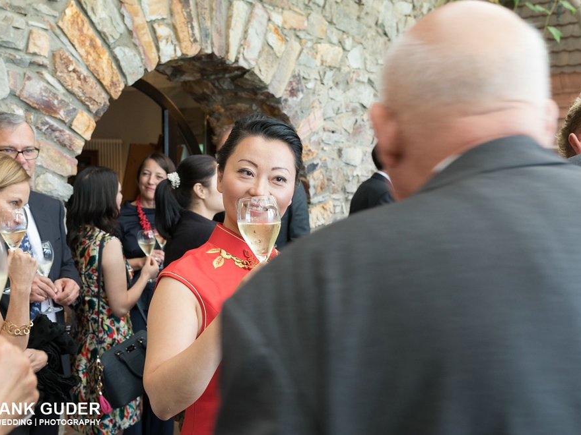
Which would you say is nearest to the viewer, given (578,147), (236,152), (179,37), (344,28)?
(236,152)

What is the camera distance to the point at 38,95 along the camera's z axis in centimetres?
295

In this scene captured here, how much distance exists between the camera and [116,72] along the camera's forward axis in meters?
3.33

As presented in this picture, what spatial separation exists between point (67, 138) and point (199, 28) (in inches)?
48.6

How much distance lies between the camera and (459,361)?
0.53 metres

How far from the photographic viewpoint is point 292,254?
61 centimetres

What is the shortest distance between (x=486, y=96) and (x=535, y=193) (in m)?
0.12

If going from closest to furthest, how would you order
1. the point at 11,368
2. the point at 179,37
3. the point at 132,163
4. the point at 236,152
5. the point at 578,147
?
the point at 11,368, the point at 236,152, the point at 578,147, the point at 179,37, the point at 132,163

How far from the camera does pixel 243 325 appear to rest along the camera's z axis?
1.89ft

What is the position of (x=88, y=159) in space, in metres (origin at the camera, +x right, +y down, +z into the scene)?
(-2.72, -0.78, 7.50)

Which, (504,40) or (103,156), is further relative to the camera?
(103,156)

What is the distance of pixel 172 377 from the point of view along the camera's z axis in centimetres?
113

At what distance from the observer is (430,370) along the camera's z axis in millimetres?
537

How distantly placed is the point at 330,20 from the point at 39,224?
3.35m

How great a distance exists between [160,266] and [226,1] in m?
1.90

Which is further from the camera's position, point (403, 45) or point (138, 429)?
point (138, 429)

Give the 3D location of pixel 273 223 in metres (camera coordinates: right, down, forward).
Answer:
(-0.04, 0.01, 1.20)

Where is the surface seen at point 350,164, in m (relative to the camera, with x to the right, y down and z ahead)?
(0.56, -0.50, 5.25)

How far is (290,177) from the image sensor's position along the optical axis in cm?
155

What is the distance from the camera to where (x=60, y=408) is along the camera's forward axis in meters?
2.20

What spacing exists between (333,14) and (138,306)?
10.5 ft

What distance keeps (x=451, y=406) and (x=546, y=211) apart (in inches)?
8.9

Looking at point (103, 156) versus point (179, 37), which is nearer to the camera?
point (179, 37)
